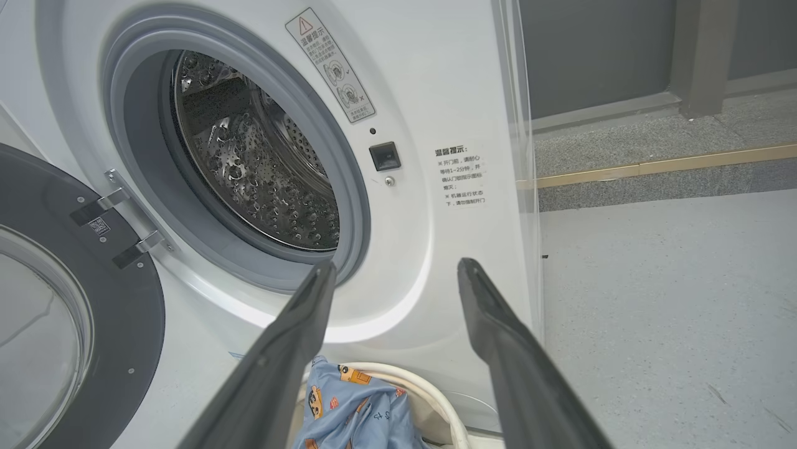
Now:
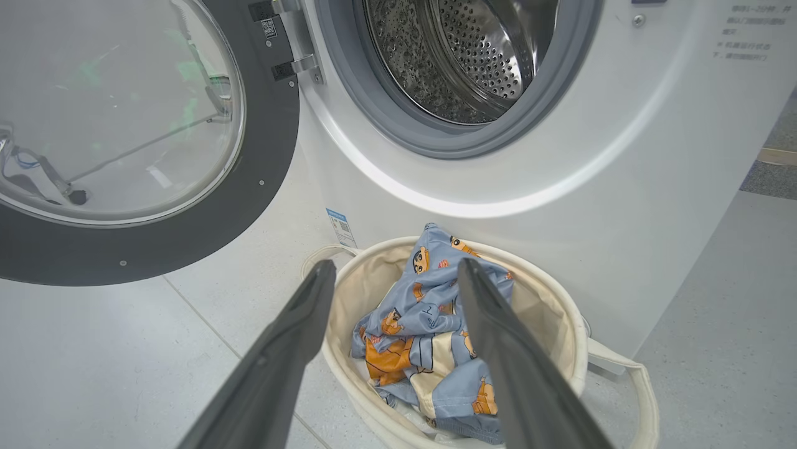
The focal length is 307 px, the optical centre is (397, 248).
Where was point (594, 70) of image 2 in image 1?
[380, 218]
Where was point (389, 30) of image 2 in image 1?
[245, 172]
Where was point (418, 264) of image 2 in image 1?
[314, 406]
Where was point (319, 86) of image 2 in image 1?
[175, 253]
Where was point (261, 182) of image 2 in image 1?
[131, 370]
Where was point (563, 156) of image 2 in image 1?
[395, 280]
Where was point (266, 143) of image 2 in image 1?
[124, 330]
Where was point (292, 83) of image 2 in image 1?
[141, 264]
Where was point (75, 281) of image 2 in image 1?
out of view
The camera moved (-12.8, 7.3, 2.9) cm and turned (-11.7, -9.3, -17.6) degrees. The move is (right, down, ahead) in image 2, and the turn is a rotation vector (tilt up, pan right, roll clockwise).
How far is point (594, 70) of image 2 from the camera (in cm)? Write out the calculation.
In image 1: (380, 218)
Lens distortion: small
With the camera's turn undone = (380, 218) rotated by (11.7, 9.3, 17.6) degrees = (450, 157)
Disparity in x = 450 - 594 = -144 px
Pixels from centre = 450 - 397 = 53 px
Depth = (focal length · move right - pixels from centre · move ahead) / disparity = (307 · (-12.8) - 53 · 2.9) / (-144) = (-3929.6 - 153.7) / (-144) = -4083.3 / (-144) = 28.4 cm
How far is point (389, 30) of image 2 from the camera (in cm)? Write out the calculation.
In image 1: (245, 172)
Lens distortion: small
With the camera's turn undone = (245, 172) rotated by (11.7, 9.3, 17.6) degrees = (332, 71)
Disparity in x = 332 - 389 = -57 px
Pixels from centre = 332 - 397 = -65 px
Depth = (focal length · move right - pixels from centre · move ahead) / disparity = (307 · (-12.8) - (-65) · 2.9) / (-57) = (-3929.6 - (-188.5)) / (-57) = -3741.1 / (-57) = 65.6 cm
